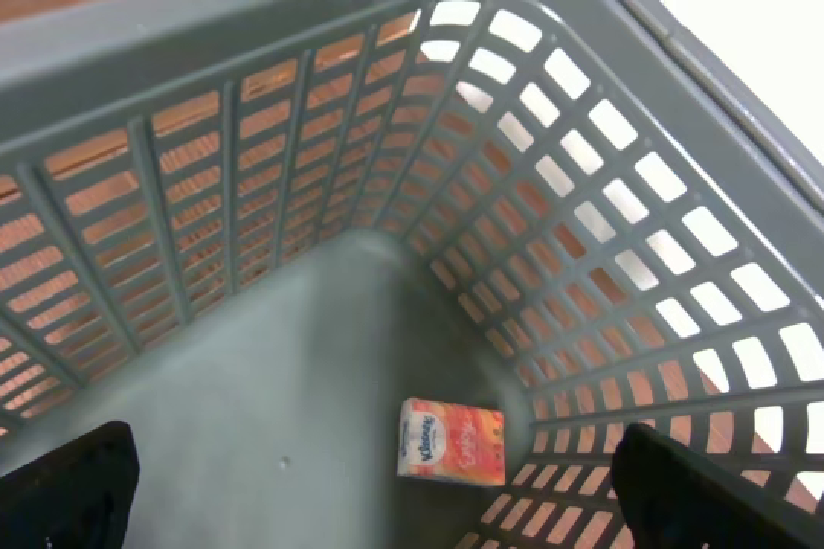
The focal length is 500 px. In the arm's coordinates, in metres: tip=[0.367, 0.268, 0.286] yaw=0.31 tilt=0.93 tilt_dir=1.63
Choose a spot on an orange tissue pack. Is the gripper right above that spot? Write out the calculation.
Orange tissue pack: pixel (450, 444)
Spot straight below the gripper: (245, 484)
Gap right in the picture ≈ 0.133 m
Gap up in the picture ≈ 0.027 m
Picture right, in the arm's axes = (cos(yaw), sin(yaw)) = (cos(0.31), sin(0.31)) = (0.952, 0.305)
Picture up, in the arm's axes = (-sin(yaw), cos(yaw)) = (-0.305, 0.952)
Move = gap right · picture right + gap up · picture up = 0.133 · (0.952, 0.305) + 0.027 · (-0.305, 0.952) = (0.118, 0.066) m
Target = tip + move = (0.367, 0.268) + (0.118, 0.066) = (0.485, 0.334) m
Distance to move = √(0.118² + 0.066²) = 0.135 m
Lined up (within 0.02 m)? 0.135 ≥ 0.02, so no
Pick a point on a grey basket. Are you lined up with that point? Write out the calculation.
Grey basket: pixel (266, 183)
Spot straight below the gripper: (245, 484)
Gap right in the picture ≈ -0.017 m (measured parallel to the ground, though from here the point appears right of the landing spot)
Gap up in the picture ≈ 0.142 m
Picture right, in the arm's axes = (cos(yaw), sin(yaw)) = (cos(0.31), sin(0.31)) = (0.952, 0.305)
Picture up, in the arm's axes = (-sin(yaw), cos(yaw)) = (-0.305, 0.952)
Move = gap right · picture right + gap up · picture up = -0.017 · (0.952, 0.305) + 0.142 · (-0.305, 0.952) = (-0.059, 0.130) m
Target = tip + move = (0.367, 0.268) + (-0.059, 0.130) = (0.308, 0.398) m
Distance to move = √((-0.059)² + 0.130²) = 0.143 m
Lined up (within 0.02 m)? 0.143 ≥ 0.02, so no
